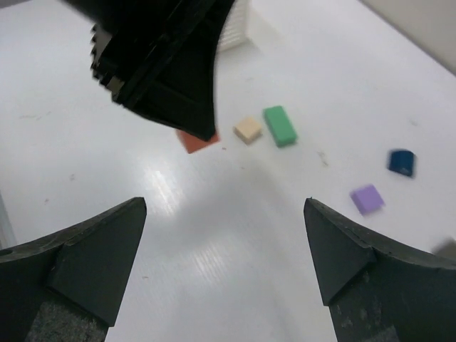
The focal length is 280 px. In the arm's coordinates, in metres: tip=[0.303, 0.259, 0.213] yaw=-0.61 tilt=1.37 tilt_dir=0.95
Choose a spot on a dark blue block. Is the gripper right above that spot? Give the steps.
Dark blue block: pixel (401, 159)
Where the gripper would land: (220, 266)
Offset right in the picture ≈ 0.244 m
Offset up in the picture ≈ 0.141 m
Picture right, in the arm's axes = (cos(yaw), sin(yaw)) = (cos(-0.61), sin(-0.61)) = (0.820, -0.573)
Picture up, in the arm's axes = (-sin(yaw), cos(yaw)) = (0.573, 0.820)
Move = offset right × picture right + offset up × picture up = 0.244 × (0.820, -0.573) + 0.141 × (0.573, 0.820) = (0.281, -0.024) m
New position = tip + move = (0.303, 0.259) + (0.281, -0.024) = (0.584, 0.235) m
Length of the move = √(0.281² + (-0.024)²) = 0.282 m
Lined up (within 0.02 m)? 0.282 ≥ 0.02, so no
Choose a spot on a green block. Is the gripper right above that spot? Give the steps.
Green block: pixel (276, 117)
Where the gripper would land: (220, 266)
Offset right in the picture ≈ 0.073 m
Offset up in the picture ≈ 0.203 m
Picture right, in the arm's axes = (cos(yaw), sin(yaw)) = (cos(-0.61), sin(-0.61)) = (0.820, -0.573)
Picture up, in the arm's axes = (-sin(yaw), cos(yaw)) = (0.573, 0.820)
Move = offset right × picture right + offset up × picture up = 0.073 × (0.820, -0.573) + 0.203 × (0.573, 0.820) = (0.176, 0.125) m
New position = tip + move = (0.303, 0.259) + (0.176, 0.125) = (0.479, 0.384) m
Length of the move = √(0.176² + 0.125²) = 0.216 m
Lined up (within 0.02 m)? 0.216 ≥ 0.02, so no
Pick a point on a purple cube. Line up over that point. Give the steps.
Purple cube: pixel (366, 197)
Where the gripper would land: (220, 266)
Offset right in the picture ≈ 0.183 m
Offset up in the picture ≈ 0.084 m
Picture right, in the arm's axes = (cos(yaw), sin(yaw)) = (cos(-0.61), sin(-0.61)) = (0.820, -0.573)
Picture up, in the arm's axes = (-sin(yaw), cos(yaw)) = (0.573, 0.820)
Move = offset right × picture right + offset up × picture up = 0.183 × (0.820, -0.573) + 0.084 × (0.573, 0.820) = (0.198, -0.036) m
New position = tip + move = (0.303, 0.259) + (0.198, -0.036) = (0.501, 0.223) m
Length of the move = √(0.198² + (-0.036)²) = 0.201 m
Lined up already (within 0.02 m)? 0.201 ≥ 0.02, so no
